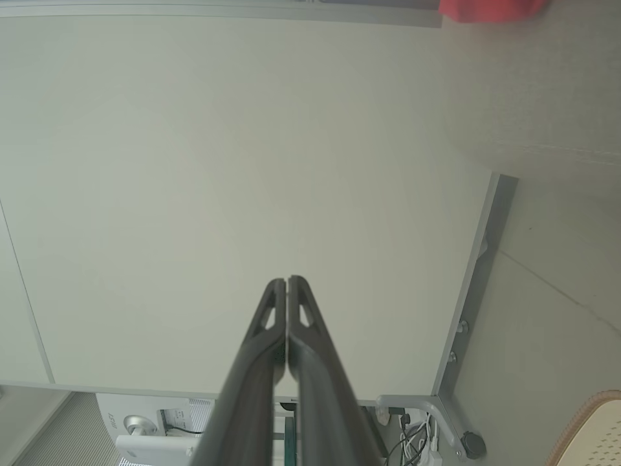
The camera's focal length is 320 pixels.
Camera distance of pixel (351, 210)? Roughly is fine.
73 centimeters
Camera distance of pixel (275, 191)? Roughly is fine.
70 centimeters
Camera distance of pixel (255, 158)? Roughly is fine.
68 centimeters
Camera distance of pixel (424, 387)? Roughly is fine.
90 centimeters
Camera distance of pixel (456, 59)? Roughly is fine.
31 centimeters
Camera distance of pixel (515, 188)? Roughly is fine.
72 centimeters
